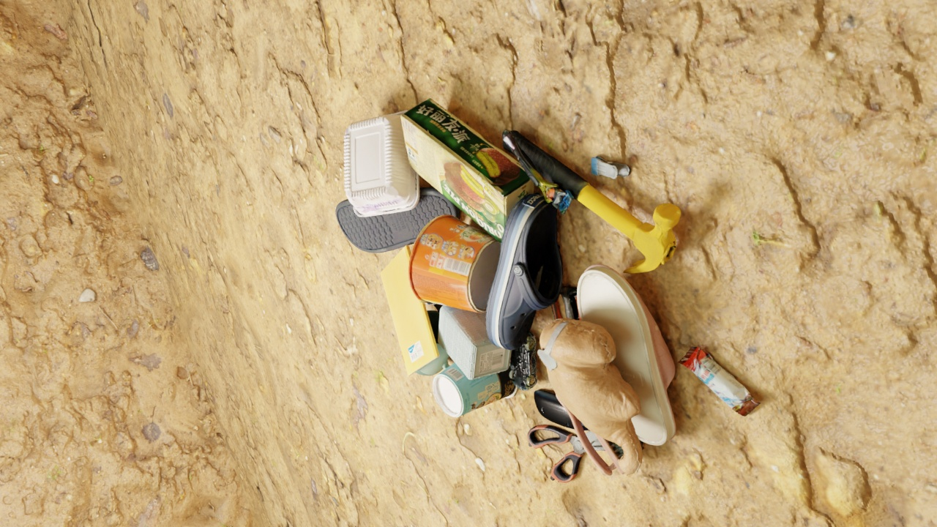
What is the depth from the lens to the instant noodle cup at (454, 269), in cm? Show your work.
Opposite edges: (456, 218), (435, 303)
Actual size across the view ≈ 14.0 cm
Size in the image = √((456 − 435)² + (303 − 218)²) = 88 px
Focal length ≈ 670 px
Depth = focal length × actual size ÷ size in the image = 670 × 14.0 ÷ 88 = 106.6 cm
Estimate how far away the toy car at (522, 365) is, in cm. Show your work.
Opposite edges: (528, 333), (528, 389)
Actual size across the view ≈ 9.2 cm
Size in the image = 389 − 333 = 56 px
Depth = focal length × actual size ÷ size in the image = 670 × 9.2 ÷ 56 = 110.1 cm
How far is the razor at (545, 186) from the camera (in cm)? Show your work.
Opposite edges: (502, 137), (569, 207)
Actual size across the view ≈ 13.1 cm
Size in the image = √((569 − 502)² + (207 − 137)²) = 97 px
Depth = focal length × actual size ÷ size in the image = 670 × 13.1 ÷ 97 = 90.5 cm
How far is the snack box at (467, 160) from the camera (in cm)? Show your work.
Opposite edges: (402, 114), (513, 207)
Actual size across the view ≈ 22.0 cm
Size in the image = √((513 − 402)² + (207 − 114)²) = 145 px
Depth = focal length × actual size ÷ size in the image = 670 × 22.0 ÷ 145 = 101.7 cm
